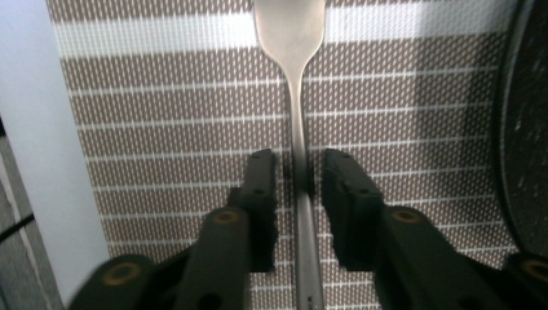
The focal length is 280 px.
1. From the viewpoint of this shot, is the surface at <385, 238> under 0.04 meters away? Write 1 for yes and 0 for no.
0
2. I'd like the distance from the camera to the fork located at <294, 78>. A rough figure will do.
around 0.10 meters
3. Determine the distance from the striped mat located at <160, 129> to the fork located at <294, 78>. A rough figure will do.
around 0.05 meters
